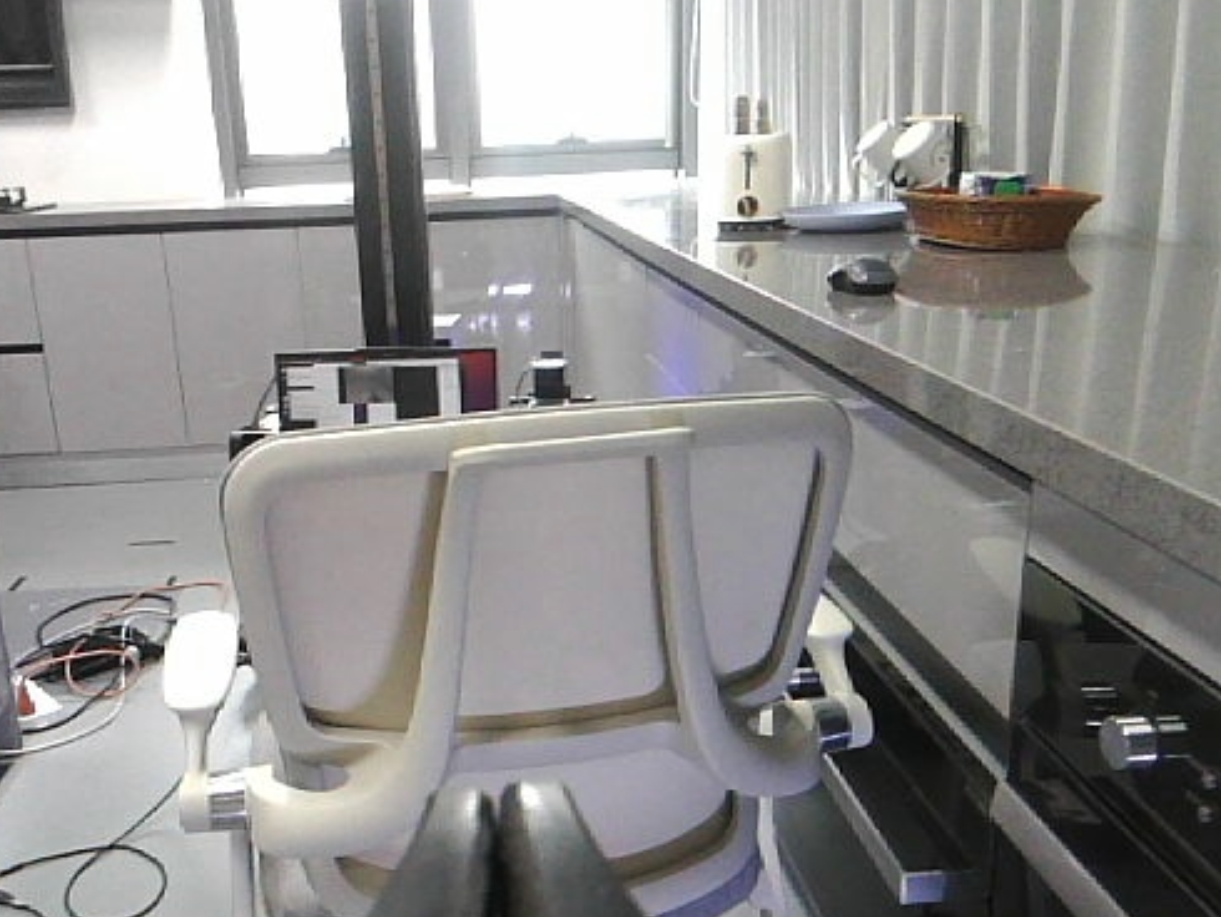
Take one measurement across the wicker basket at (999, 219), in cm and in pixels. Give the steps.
True span ≈ 23.9 cm
Edges: (911, 221), (1080, 218)
Span in pixels = √((1080 - 911)² + (221 - 218)²) = 169 px
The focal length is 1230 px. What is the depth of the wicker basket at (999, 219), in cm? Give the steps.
Depth = focal length × true span / span in pixels = 1230 × 23.9 / 169 = 173.9 cm
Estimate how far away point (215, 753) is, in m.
0.966
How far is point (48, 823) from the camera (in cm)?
200.1
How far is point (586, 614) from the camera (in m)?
0.847
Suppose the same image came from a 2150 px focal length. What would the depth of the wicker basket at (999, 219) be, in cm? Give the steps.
Depth = focal length × true span / span in pixels = 2150 × 23.9 / 169 = 304.1 cm
